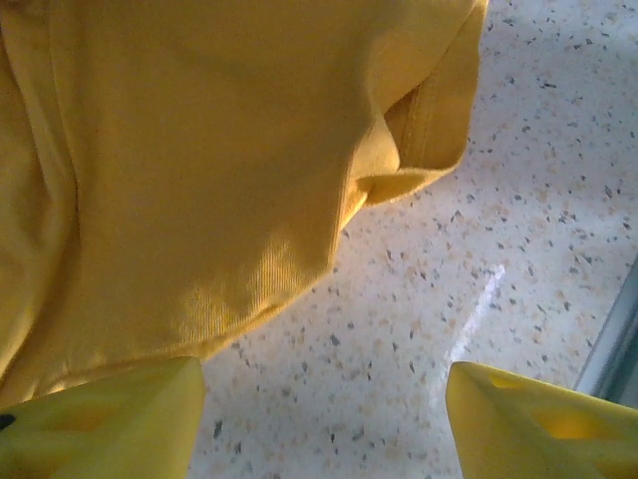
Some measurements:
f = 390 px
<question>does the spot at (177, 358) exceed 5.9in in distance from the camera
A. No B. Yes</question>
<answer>A</answer>
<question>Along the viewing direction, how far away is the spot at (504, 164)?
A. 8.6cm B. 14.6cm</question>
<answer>B</answer>
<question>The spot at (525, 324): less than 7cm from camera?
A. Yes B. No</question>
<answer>B</answer>
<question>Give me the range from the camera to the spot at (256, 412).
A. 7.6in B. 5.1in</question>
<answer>B</answer>
